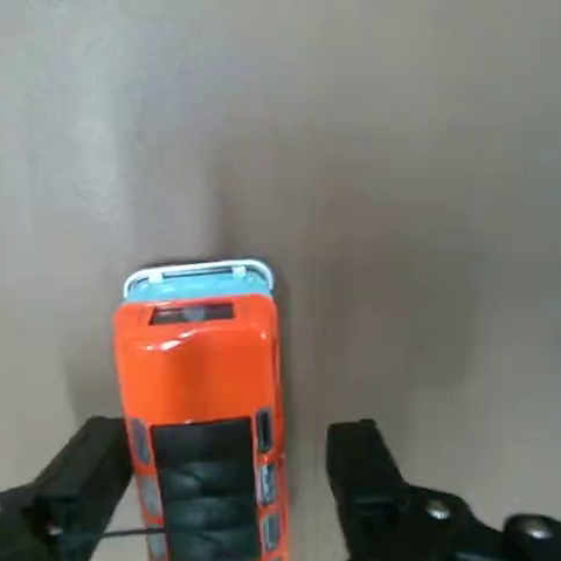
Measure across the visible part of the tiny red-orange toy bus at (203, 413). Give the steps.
True size ≈ 4.5 cm
Edges: (126, 418), (282, 408)
Size in the image = √((282 - 126)² + (418 - 408)²) = 156 px
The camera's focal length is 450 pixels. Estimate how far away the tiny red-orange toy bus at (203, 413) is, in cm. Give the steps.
Depth = focal length · true size / size in the image = 450 · 4.5 / 156 = 13.0 cm
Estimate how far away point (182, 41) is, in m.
0.145
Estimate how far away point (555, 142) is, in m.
0.164
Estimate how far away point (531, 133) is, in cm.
16.2
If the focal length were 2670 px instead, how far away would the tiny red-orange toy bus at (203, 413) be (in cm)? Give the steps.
Depth = focal length · true size / size in the image = 2670 · 4.5 / 156 = 77.0 cm
